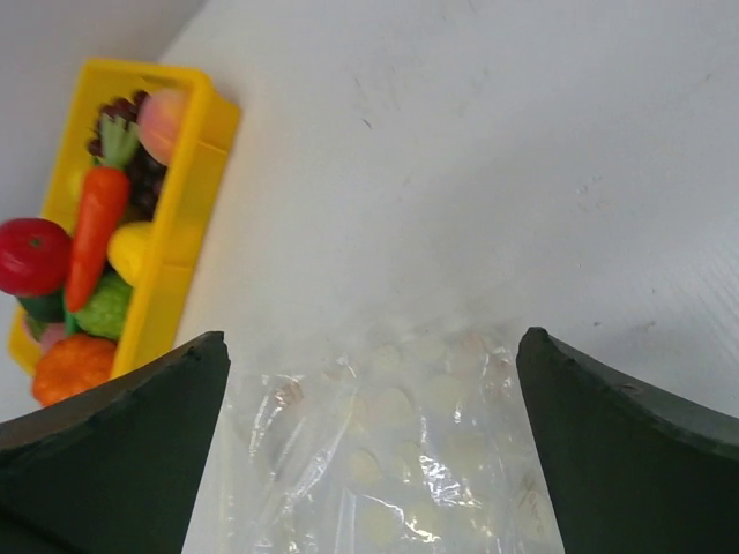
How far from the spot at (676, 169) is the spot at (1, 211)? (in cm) ~84.1 cm
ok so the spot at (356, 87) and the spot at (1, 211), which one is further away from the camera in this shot Probably the spot at (1, 211).
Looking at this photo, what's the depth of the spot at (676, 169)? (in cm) 29.0 cm or so.
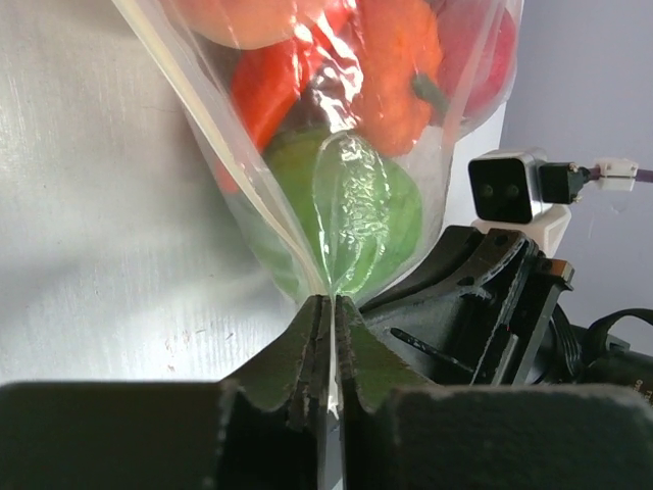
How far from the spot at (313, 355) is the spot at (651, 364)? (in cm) ~22.9 cm
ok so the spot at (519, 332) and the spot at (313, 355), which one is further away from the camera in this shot Probably the spot at (519, 332).
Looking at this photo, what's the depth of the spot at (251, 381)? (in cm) 7.6 cm or so.
